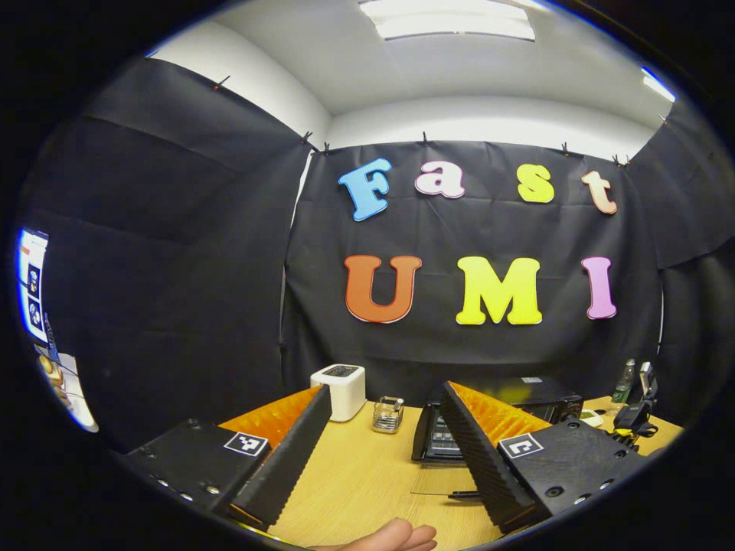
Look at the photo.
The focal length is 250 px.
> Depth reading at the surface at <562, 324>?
About 639 millimeters
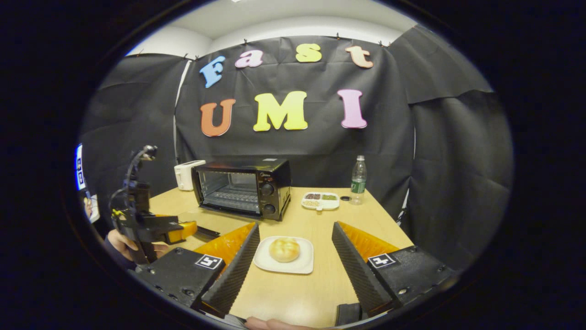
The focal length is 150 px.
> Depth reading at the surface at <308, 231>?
About 415 millimeters
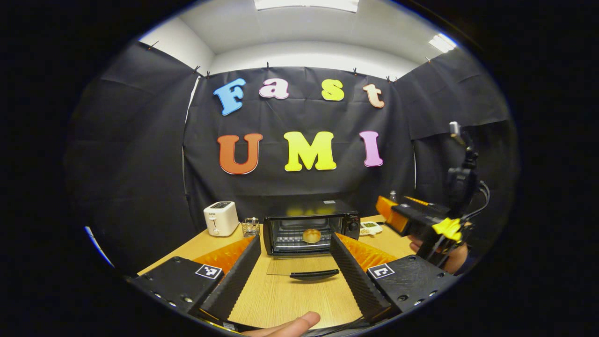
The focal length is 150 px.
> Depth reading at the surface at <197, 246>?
About 436 millimeters
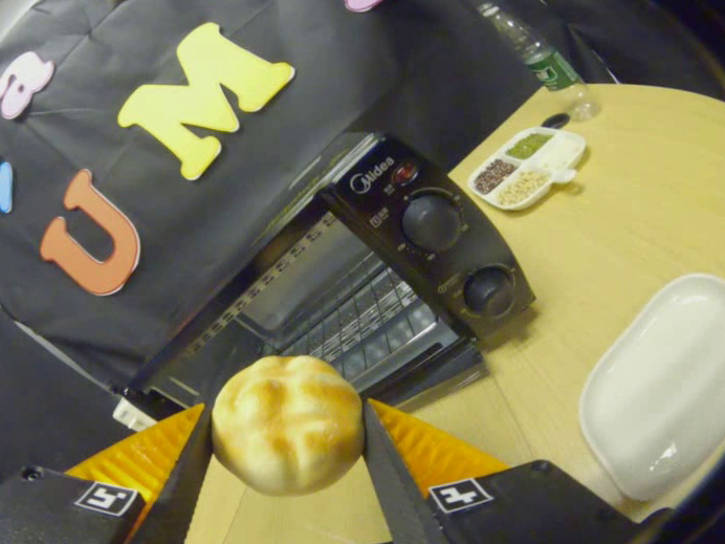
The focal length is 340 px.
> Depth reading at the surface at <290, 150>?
About 640 millimeters
